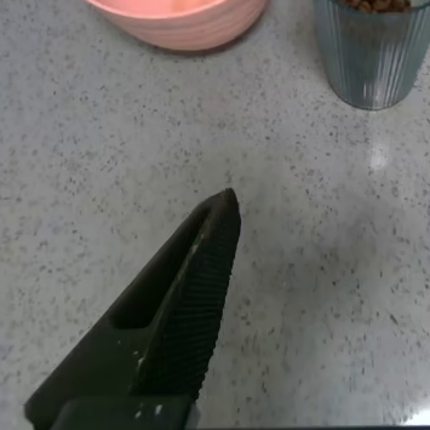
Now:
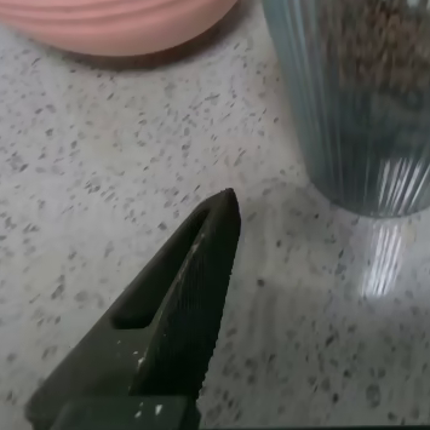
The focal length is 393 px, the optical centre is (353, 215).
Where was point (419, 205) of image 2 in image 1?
[400, 100]
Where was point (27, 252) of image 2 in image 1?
[204, 165]
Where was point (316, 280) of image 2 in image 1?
[356, 148]
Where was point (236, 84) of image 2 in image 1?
[278, 49]
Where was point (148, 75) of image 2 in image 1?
[223, 54]
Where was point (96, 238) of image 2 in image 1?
[236, 151]
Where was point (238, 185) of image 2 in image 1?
[300, 109]
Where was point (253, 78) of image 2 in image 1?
[287, 43]
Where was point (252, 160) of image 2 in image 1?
[303, 94]
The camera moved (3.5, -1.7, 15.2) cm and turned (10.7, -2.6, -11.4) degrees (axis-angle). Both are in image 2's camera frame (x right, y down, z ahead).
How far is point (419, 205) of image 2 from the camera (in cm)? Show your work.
In image 1: (400, 100)
Lens distortion: small
With the camera's turn undone = (400, 100) rotated by (-10.7, 2.6, 11.4) degrees = (430, 188)
Parallax in y = 188 − 205 = -17 px
Pixels from centre = 188 − 215 = -27 px
Depth = (focal length × move down − pixels from centre × move ahead) ÷ parallax = (393 × (-1.7) − (-27) × 15.2) ÷ (-17) = (-668.1 − (-410.4)) ÷ (-17) = -257.7 ÷ (-17) = 15.2 cm
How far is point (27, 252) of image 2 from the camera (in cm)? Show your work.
In image 1: (204, 165)
Lens distortion: too large to triangulate
Depth by eye ≈ 15.6 cm
